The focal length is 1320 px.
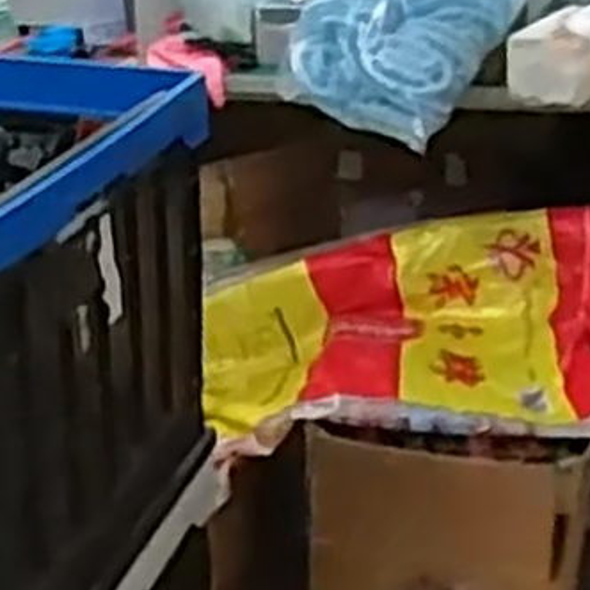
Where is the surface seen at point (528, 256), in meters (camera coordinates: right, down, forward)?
(0.285, -0.049, 1.655)

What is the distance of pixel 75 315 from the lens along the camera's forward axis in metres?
1.094

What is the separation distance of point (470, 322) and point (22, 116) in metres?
0.657

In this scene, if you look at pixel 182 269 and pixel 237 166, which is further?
pixel 237 166

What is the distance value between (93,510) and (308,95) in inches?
23.20

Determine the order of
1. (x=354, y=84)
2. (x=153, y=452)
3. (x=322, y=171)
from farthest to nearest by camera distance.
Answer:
(x=322, y=171)
(x=354, y=84)
(x=153, y=452)

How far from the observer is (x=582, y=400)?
4.965 ft

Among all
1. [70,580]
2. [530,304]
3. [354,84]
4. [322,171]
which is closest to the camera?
[70,580]

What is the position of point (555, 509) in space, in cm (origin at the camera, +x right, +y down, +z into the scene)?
(27.3, 22.3, 145.5)

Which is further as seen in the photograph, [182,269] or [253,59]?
[253,59]

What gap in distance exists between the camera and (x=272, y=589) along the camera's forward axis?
1596 millimetres

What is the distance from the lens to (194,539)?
1.411 m

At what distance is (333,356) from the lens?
5.358 feet

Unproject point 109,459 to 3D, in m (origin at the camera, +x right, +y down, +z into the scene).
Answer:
(-0.169, 0.148, 1.203)

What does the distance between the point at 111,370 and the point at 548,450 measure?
533 mm

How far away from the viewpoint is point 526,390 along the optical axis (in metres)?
1.571

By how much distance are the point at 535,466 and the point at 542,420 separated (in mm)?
82

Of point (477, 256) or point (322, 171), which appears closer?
point (477, 256)

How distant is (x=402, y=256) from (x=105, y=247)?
0.642m

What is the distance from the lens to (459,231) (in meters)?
1.684

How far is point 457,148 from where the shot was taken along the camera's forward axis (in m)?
2.590

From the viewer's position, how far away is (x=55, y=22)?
5.901ft

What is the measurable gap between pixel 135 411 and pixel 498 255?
1.978ft
